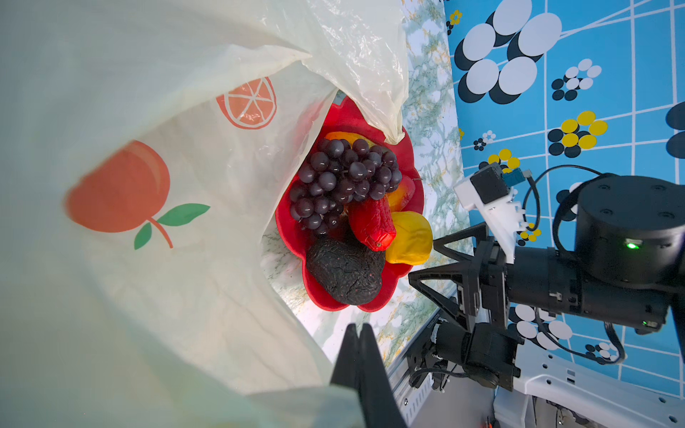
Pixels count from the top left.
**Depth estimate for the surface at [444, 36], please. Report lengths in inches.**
23.1 in

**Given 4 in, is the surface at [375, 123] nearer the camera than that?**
No

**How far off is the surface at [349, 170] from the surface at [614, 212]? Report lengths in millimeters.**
206 mm

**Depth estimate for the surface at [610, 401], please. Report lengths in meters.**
0.304 m

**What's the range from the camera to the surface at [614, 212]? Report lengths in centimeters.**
17.0 cm

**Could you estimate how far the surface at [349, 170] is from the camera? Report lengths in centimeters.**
23.8 cm

